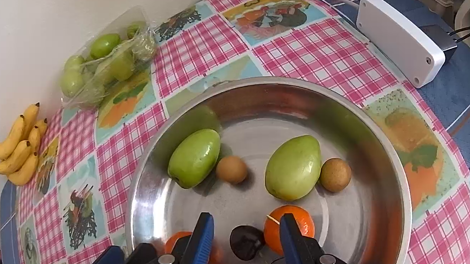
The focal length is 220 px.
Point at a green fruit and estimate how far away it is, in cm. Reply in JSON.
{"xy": [294, 166], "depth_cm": 15.2}
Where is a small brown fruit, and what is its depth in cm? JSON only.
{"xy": [335, 171], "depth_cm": 15.4}
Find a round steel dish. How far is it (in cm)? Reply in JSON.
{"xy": [363, 224], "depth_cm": 15.3}
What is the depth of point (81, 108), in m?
0.274
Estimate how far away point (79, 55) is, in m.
0.266
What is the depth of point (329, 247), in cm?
15.7
